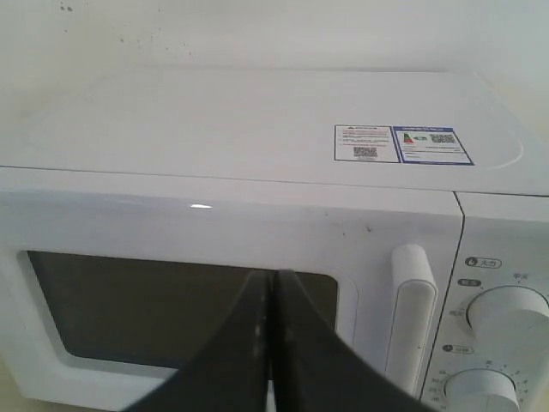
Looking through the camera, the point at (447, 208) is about 25 cm away.
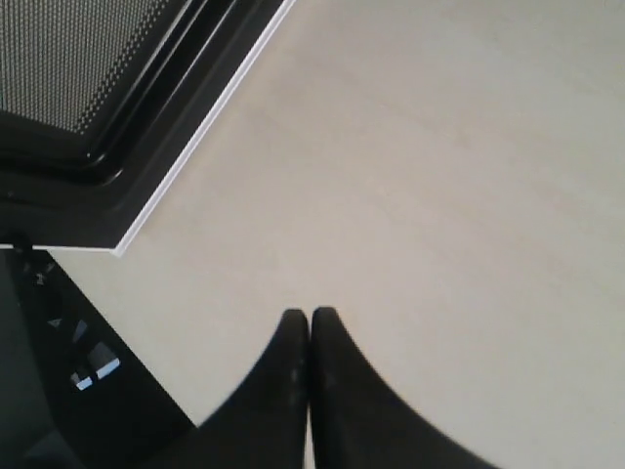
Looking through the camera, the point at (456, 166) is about 28 cm away.
